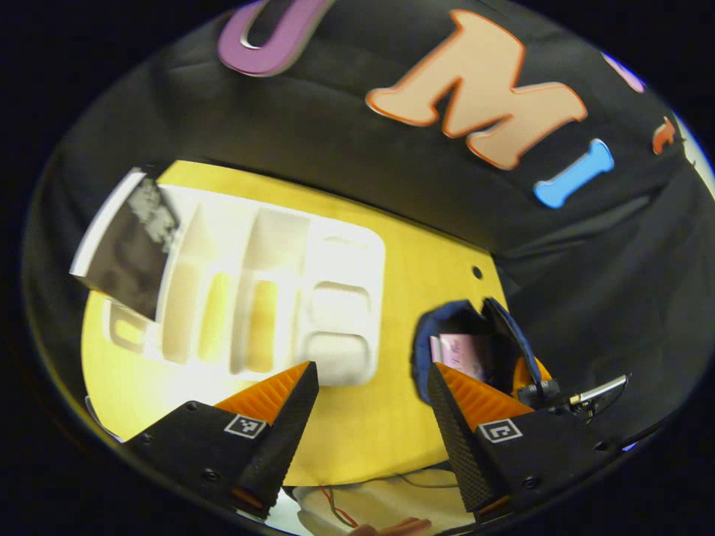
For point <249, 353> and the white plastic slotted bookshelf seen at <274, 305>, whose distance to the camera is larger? The white plastic slotted bookshelf seen at <274, 305>
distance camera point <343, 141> Approximately 38.4 centimetres
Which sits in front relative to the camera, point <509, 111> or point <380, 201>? Point <509, 111>
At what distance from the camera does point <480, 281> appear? Approximately 70.2 centimetres
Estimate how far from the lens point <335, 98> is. Approximately 29.1 centimetres
